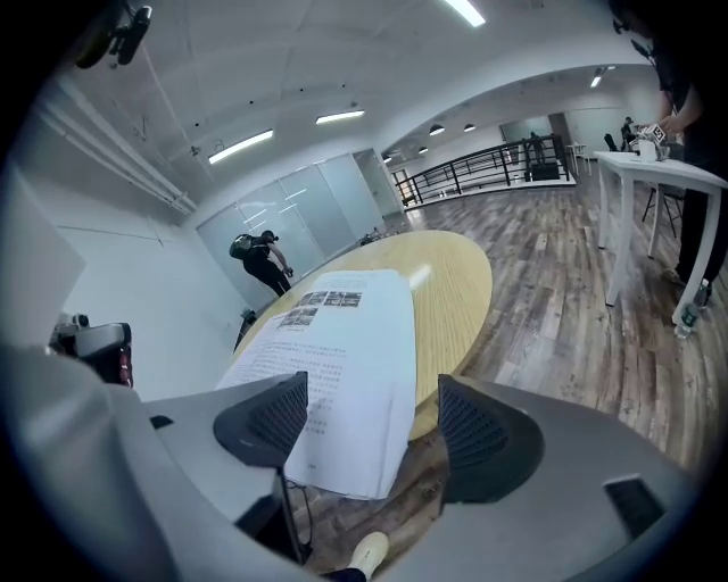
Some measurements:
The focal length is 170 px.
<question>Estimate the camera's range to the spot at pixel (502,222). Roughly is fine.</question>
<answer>approx. 1.8 m</answer>
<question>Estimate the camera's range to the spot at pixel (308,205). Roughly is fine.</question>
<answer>approx. 4.0 m</answer>
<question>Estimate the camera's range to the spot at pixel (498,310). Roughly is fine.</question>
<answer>approx. 0.9 m</answer>
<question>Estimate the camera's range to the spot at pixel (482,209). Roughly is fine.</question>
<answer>approx. 2.5 m</answer>
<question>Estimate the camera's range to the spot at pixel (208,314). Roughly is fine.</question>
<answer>approx. 2.2 m</answer>
